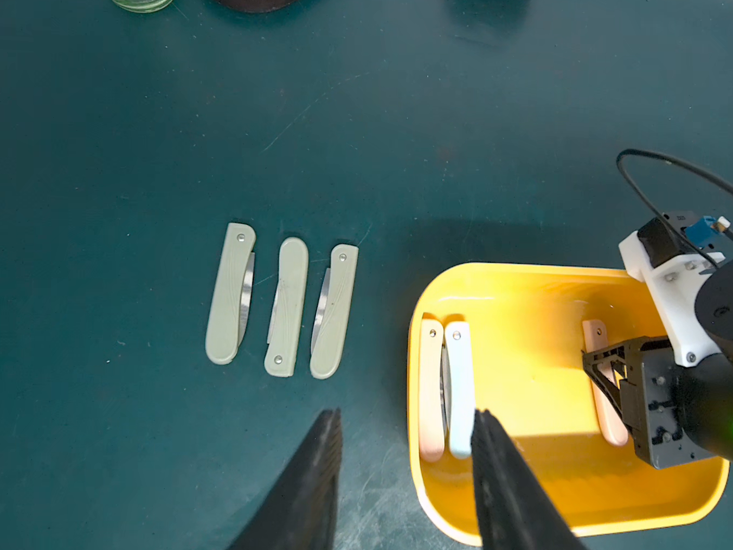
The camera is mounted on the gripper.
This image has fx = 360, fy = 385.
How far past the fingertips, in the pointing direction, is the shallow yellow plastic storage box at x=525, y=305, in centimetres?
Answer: about 19.9 cm
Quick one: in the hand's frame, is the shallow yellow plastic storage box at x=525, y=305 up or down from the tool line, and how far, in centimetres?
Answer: down by 11.4 cm
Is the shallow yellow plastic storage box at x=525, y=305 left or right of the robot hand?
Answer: right
